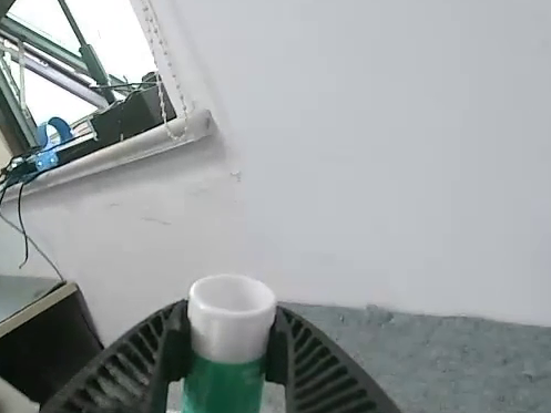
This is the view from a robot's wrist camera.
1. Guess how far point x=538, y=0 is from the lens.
33.4 cm
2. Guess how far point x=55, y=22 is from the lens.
91.5 cm
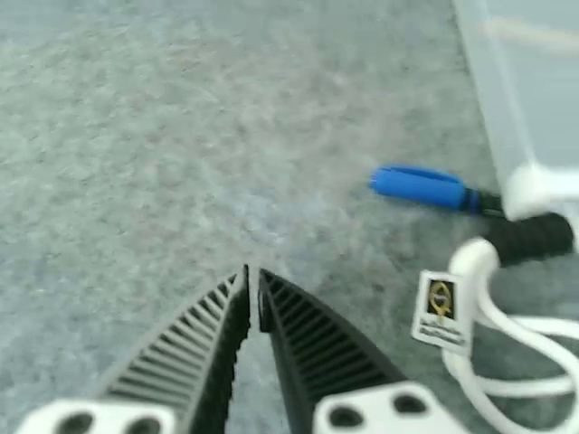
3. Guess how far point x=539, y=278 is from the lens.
16.6 cm
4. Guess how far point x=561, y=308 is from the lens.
15.9 cm
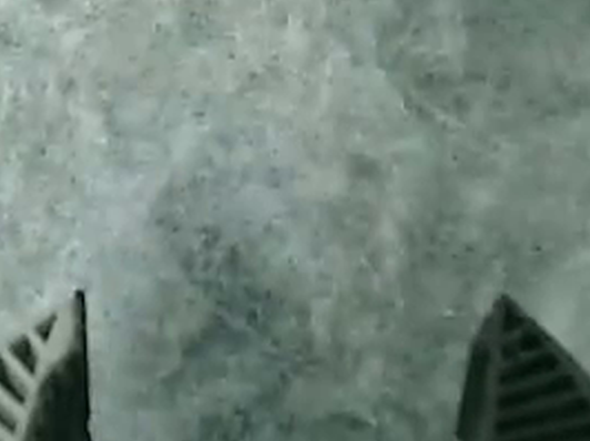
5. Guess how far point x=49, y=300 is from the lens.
15.2 cm
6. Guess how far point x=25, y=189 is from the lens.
15.6 cm
